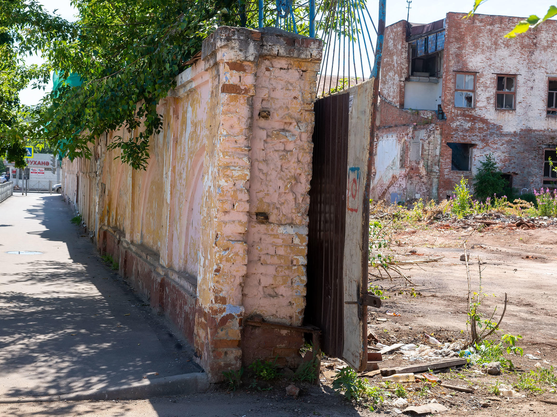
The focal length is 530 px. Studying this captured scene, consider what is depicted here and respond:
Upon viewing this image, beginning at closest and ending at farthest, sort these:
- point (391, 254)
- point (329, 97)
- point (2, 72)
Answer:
point (329, 97) < point (391, 254) < point (2, 72)

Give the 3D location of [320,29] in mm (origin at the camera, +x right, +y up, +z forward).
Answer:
(656, 2794, 8325)

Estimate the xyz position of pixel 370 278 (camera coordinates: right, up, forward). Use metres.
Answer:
(1.63, -1.25, 9.46)

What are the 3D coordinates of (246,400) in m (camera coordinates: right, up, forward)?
(-0.24, -1.48, 4.11)

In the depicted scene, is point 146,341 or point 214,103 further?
point 146,341

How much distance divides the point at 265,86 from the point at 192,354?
2.57 meters

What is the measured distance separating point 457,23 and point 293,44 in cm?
2482

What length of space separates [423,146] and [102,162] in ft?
57.5

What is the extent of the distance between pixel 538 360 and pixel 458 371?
0.97m

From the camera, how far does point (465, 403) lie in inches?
165

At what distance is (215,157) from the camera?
14.7ft

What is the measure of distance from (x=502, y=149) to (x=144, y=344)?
25.1 meters

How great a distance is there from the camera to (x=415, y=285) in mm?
8856

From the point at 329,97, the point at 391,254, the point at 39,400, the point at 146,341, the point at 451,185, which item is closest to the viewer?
the point at 39,400

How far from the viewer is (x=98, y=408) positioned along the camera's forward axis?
12.9 ft

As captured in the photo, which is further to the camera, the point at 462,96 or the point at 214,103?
the point at 462,96

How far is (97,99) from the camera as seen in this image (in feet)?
22.3

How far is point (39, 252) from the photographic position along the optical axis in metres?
12.4

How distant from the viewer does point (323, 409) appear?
3.96 meters

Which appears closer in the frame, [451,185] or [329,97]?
[329,97]

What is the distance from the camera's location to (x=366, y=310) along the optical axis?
4059mm

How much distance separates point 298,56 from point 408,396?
2938 millimetres

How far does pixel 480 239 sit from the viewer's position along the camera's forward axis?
16.2 metres
